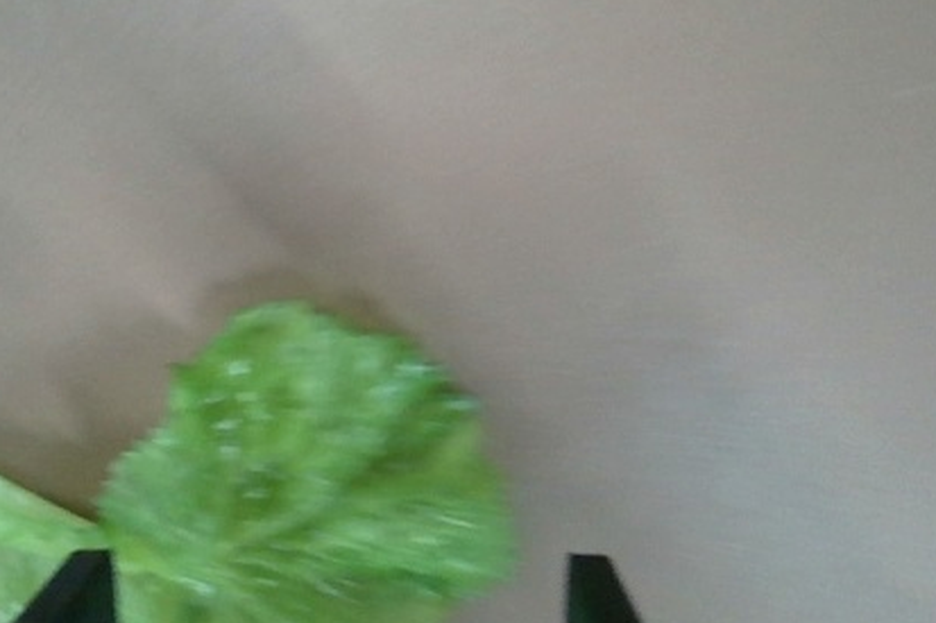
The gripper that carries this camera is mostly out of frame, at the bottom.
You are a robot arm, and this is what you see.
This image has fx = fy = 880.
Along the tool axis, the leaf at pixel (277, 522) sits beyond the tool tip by 8 centimeters.
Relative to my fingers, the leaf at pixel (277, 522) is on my left.
